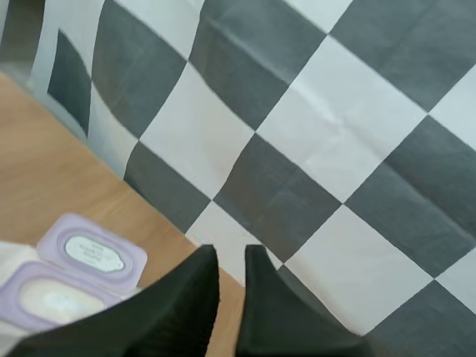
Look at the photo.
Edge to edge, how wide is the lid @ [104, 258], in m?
0.052 m
